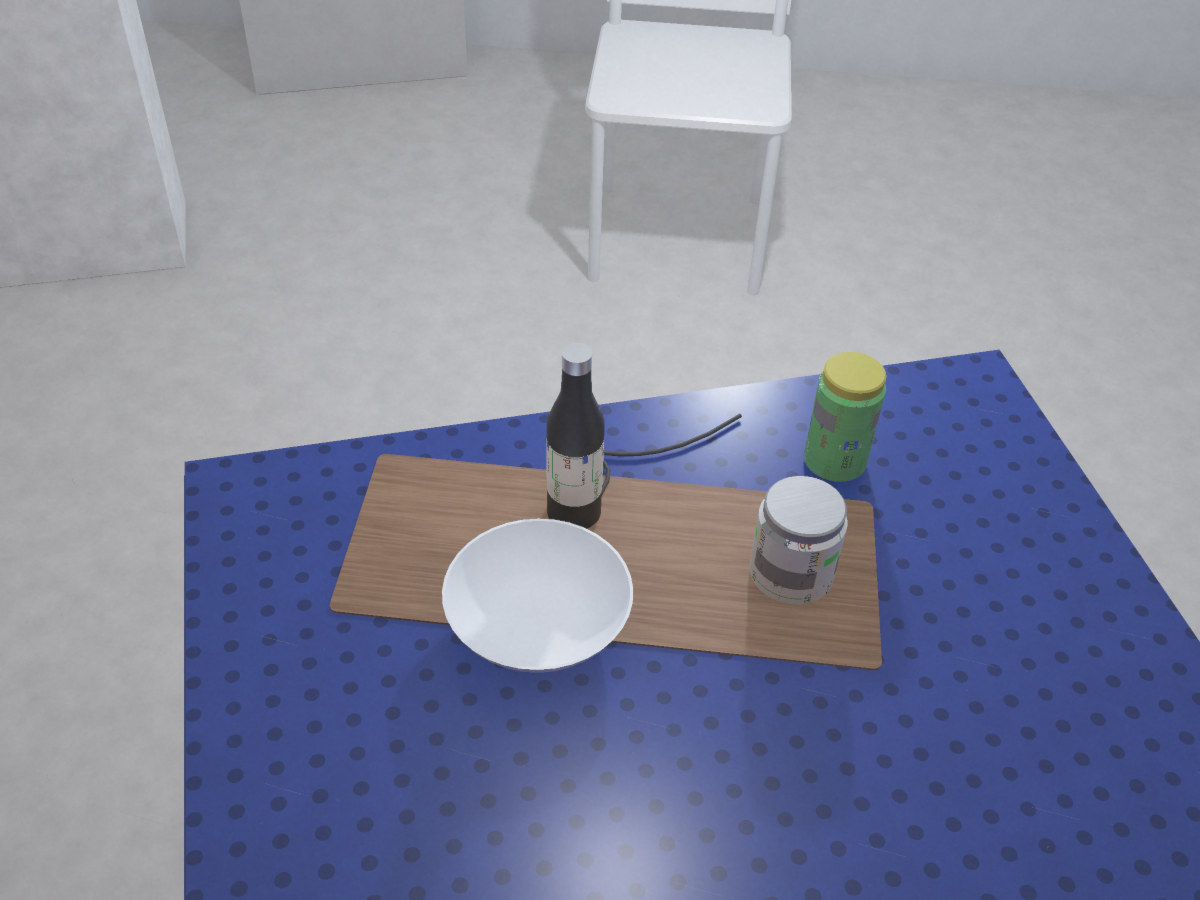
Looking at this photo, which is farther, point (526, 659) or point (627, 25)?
point (627, 25)

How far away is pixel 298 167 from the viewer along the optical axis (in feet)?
10.838

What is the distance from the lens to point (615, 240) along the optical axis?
3.115m

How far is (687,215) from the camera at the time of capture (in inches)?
125.95

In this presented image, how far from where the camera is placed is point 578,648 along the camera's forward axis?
125.5cm

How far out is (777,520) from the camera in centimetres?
124.6

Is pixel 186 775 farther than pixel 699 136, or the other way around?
pixel 699 136

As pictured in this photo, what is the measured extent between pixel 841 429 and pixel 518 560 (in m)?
0.380

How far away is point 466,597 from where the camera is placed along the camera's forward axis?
127.8 centimetres

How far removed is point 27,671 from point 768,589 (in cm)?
148.0

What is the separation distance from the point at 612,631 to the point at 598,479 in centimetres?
17.7

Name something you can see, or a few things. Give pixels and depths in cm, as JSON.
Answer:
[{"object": "bottle", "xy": [575, 443], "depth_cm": 127.9}, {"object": "jar", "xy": [798, 540], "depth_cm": 124.1}]

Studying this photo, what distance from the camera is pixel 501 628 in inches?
50.23

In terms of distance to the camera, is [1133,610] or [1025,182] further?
[1025,182]

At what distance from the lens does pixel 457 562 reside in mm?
1276

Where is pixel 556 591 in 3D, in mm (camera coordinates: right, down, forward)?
(-45, 147, 1311)

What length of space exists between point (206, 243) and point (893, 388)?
6.706ft

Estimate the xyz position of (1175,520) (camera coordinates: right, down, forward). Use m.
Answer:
(1.145, 0.140, 2.507)
